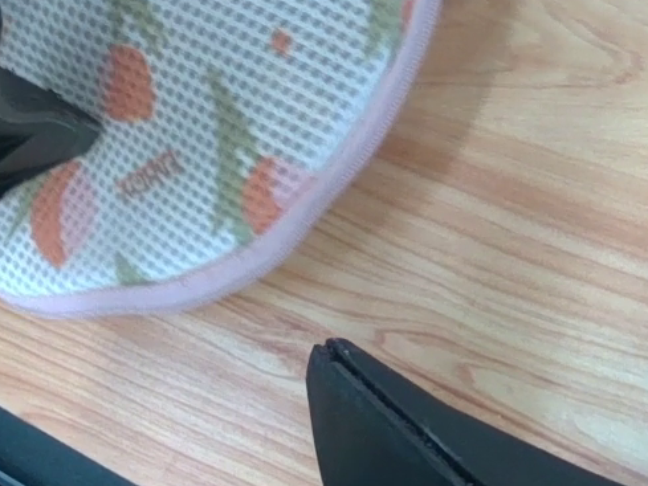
### Work out how far the bag located at (224, 8) is from the pink edging located at (365, 138). Answer in a sentence.
I'd say 1.9 inches.

### Find the distance between the bag located at (224, 8) and the camera. Answer in a sentence.
It's 8.7 inches away.

### What depth would a depth sensor at the camera report for the pink edging located at (365, 138)? Answer in a sentence.
The camera is 8.6 inches from the pink edging located at (365, 138).

### distance from camera to the point at (220, 258)? Tell me briefly.
Somewhere near 8.9 inches.

### Can you tell how far the point at (574, 278) is from the camera? Tell me briefly.
Around 9.7 inches.

### Could you estimate how far the point at (378, 98) is from the camera? Tell me briefly.
Maybe 8.5 inches.

### How far is the point at (43, 303) from me, looking through this camera? Tell me briefly.
Close to 9.4 inches.

### What distance is the point at (240, 415) from the camera at? Answer in a sentence.
That's 10.3 inches.

